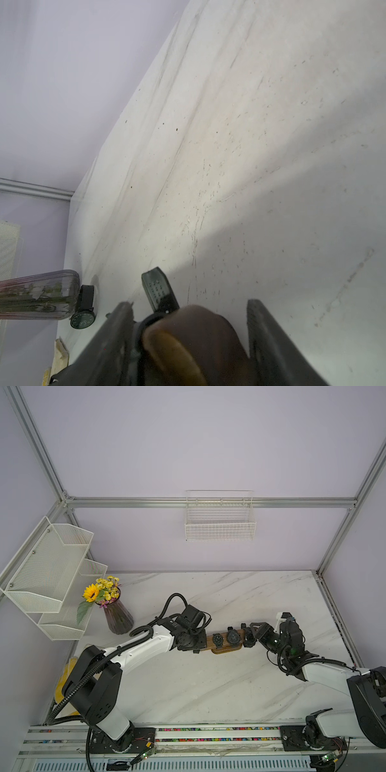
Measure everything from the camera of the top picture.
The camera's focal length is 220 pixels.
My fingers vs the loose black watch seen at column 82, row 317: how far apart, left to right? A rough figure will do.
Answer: Roughly 19cm left for the loose black watch seen at column 82, row 317.
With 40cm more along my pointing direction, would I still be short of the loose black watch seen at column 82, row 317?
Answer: No.
